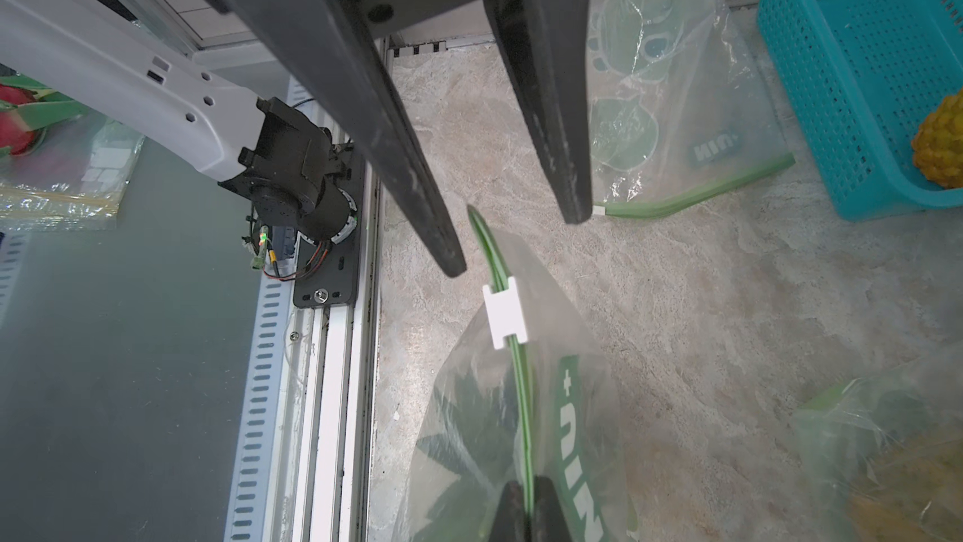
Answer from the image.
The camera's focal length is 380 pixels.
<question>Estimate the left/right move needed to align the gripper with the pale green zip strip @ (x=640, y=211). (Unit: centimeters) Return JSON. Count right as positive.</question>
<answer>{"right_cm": 12.6}</answer>
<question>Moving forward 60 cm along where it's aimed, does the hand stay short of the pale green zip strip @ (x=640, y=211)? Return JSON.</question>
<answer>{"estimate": false}</answer>
